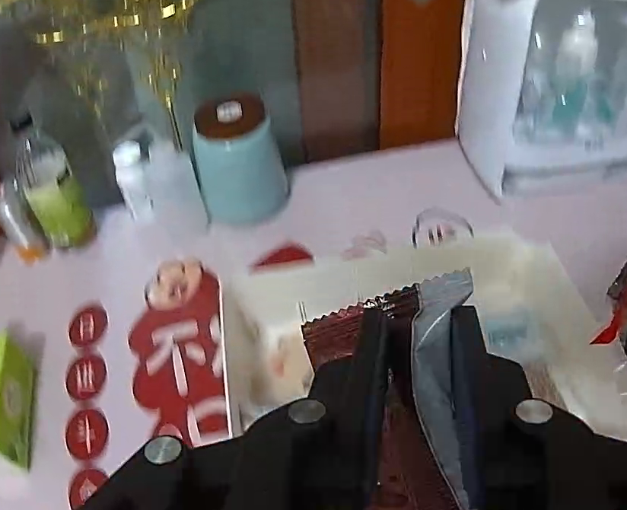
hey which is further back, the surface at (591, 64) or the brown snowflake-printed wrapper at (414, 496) surface at (591, 64)
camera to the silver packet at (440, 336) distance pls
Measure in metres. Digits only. 0.117
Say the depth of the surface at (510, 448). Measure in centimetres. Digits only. 7.5
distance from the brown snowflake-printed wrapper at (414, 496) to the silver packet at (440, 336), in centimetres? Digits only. 4.4
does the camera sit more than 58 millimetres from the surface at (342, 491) yes
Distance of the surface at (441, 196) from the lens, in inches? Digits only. 23.6
